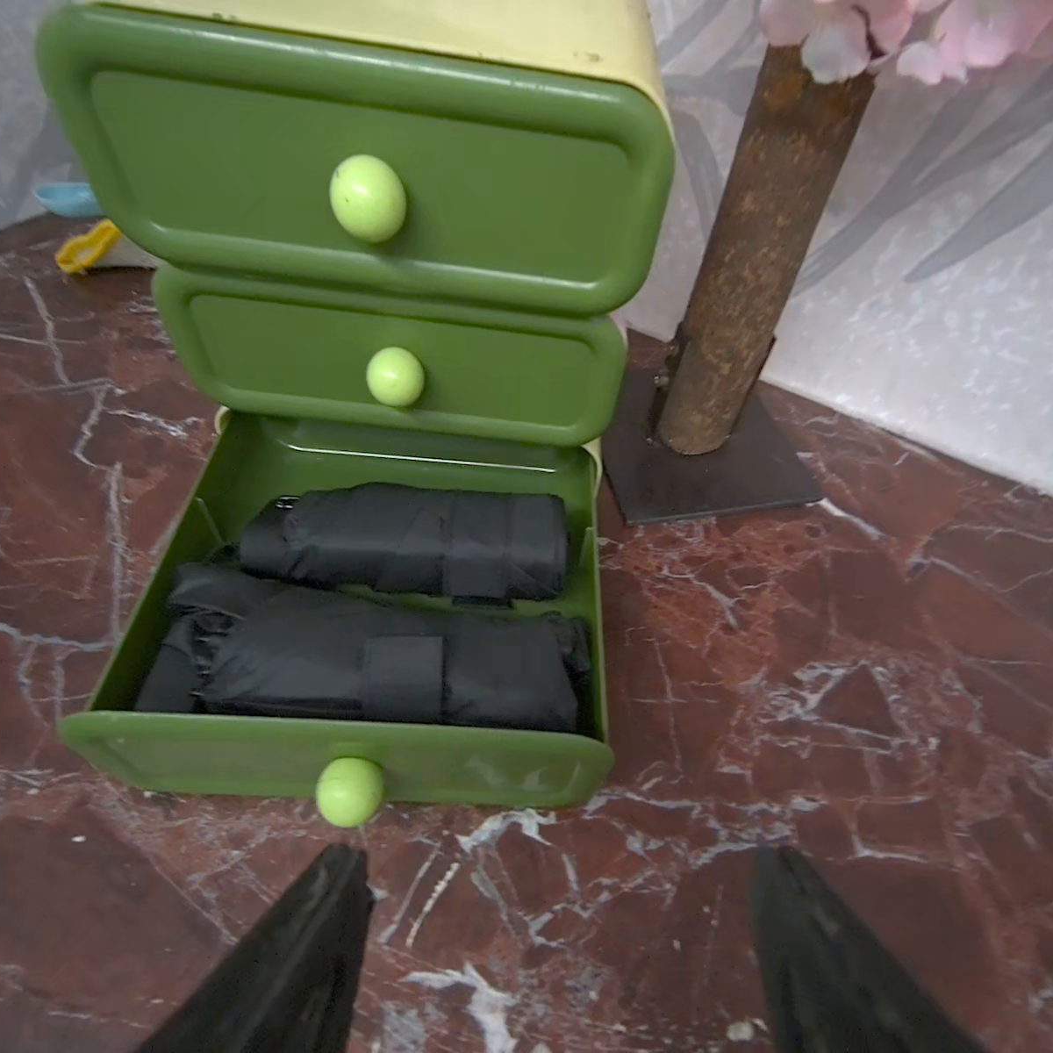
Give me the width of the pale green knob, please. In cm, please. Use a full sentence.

The physical width of the pale green knob comes out to 2.5cm.

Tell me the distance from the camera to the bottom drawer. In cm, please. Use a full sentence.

The bottom drawer has a depth from the camera of 22.5cm.

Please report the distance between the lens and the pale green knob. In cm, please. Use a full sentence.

The distance from the camera to the pale green knob comes out to 21.6cm.

